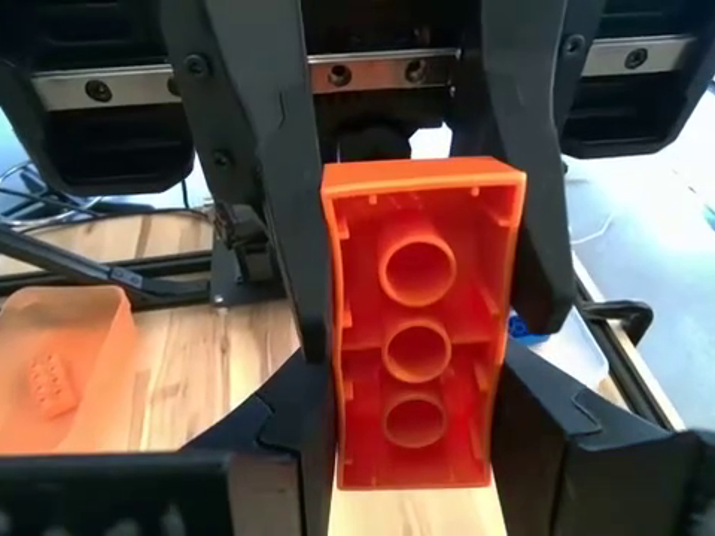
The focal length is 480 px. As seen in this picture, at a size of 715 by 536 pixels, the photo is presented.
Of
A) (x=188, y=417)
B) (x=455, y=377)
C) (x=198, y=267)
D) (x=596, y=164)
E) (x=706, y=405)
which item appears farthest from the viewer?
(x=596, y=164)

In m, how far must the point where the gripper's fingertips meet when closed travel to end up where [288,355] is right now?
0.446

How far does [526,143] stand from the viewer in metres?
0.094

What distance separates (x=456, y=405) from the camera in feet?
0.309

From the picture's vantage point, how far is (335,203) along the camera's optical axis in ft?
0.257

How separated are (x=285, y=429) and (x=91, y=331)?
0.575 metres

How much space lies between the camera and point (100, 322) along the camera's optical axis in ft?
1.815

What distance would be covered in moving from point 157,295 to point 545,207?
556 mm

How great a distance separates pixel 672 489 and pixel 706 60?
0.375ft

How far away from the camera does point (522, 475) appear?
0.072 metres

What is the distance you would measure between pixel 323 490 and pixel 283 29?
0.084m

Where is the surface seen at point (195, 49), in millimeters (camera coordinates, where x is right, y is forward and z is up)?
(-36, 106, 48)

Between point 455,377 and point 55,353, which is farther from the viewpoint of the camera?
point 55,353

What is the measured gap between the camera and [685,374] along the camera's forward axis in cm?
147.9

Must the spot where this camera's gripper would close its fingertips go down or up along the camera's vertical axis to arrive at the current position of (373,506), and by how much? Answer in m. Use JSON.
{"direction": "down", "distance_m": 0.196}

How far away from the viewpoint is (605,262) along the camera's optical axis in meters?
1.797

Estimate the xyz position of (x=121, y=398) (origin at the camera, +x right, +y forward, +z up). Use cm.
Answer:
(-24.8, 50.4, -13.7)

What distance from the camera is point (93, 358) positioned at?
53.1cm

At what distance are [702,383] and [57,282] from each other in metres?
1.699

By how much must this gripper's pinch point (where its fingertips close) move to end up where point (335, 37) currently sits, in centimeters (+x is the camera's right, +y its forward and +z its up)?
(-1.6, 1.1, 7.6)

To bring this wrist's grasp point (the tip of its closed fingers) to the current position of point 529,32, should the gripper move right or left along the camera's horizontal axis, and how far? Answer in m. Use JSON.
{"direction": "right", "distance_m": 0.025}

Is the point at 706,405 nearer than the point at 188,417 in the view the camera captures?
No

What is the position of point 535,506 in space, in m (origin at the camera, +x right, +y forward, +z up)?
(0.025, 0.066, -0.033)

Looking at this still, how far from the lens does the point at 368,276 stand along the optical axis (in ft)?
0.276

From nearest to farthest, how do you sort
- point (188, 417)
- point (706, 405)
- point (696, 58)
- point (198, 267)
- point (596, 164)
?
1. point (696, 58)
2. point (188, 417)
3. point (198, 267)
4. point (706, 405)
5. point (596, 164)

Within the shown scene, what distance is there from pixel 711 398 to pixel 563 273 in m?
1.728

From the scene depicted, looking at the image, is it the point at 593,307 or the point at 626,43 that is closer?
the point at 626,43
